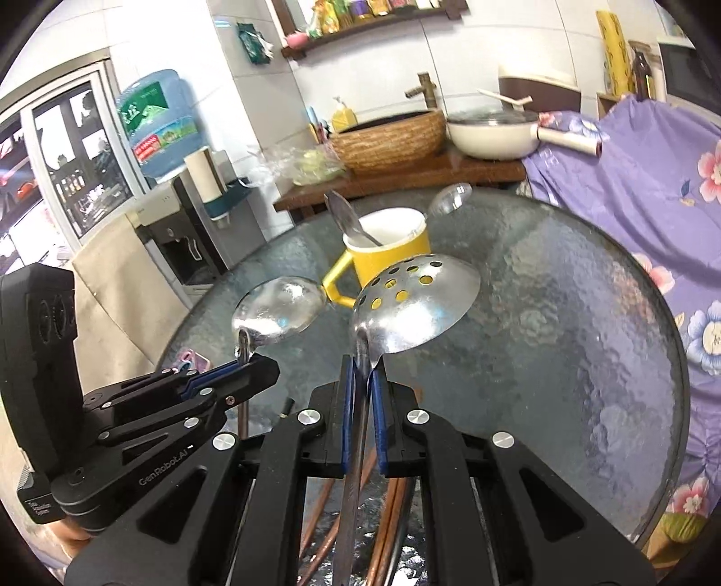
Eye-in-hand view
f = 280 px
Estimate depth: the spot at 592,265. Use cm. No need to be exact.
27
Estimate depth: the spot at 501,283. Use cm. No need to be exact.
31
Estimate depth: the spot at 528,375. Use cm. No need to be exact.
21
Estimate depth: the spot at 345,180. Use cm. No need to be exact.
82
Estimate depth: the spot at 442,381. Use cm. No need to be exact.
24
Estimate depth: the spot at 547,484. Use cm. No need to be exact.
4
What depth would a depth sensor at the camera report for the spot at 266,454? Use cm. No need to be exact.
6
